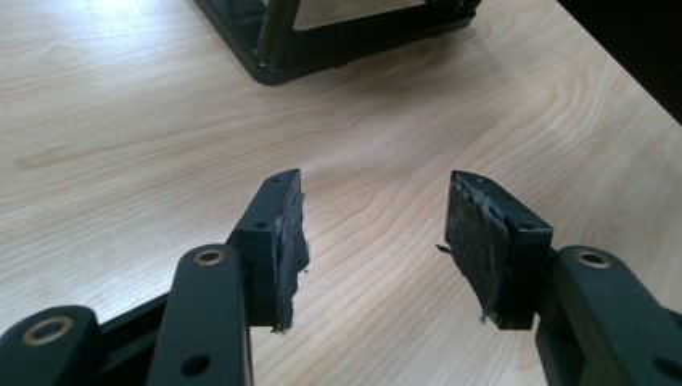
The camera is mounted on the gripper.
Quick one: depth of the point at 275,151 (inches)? 8.0 in.
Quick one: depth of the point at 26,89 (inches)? 6.6 in.
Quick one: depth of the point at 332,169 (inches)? 8.4 in.
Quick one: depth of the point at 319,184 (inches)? 8.1 in.
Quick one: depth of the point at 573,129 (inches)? 13.8 in.
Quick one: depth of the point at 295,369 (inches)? 6.1 in.
